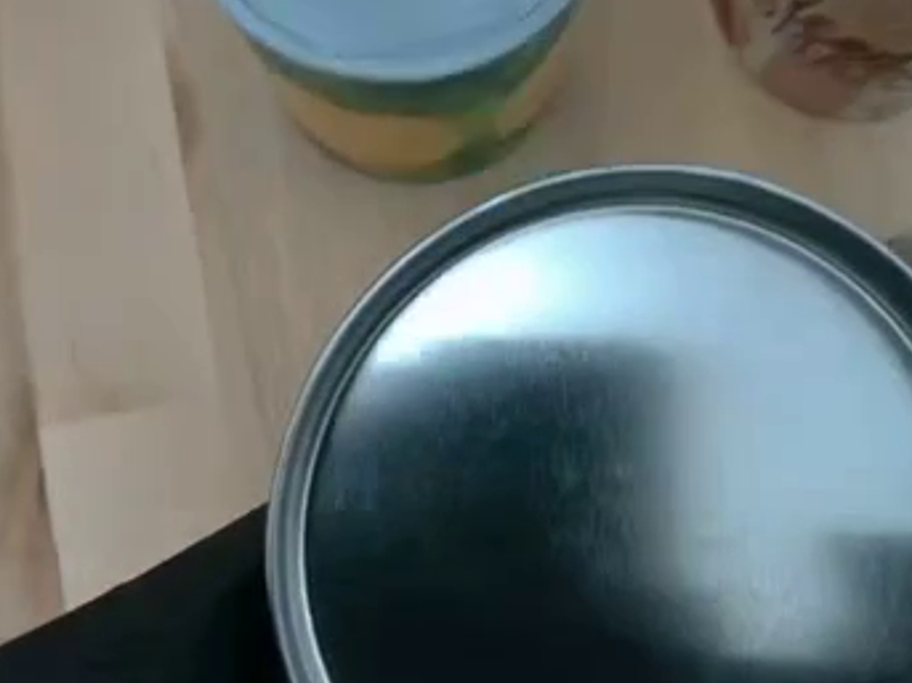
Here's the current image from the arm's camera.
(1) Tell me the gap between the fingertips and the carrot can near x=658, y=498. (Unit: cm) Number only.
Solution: 3.3
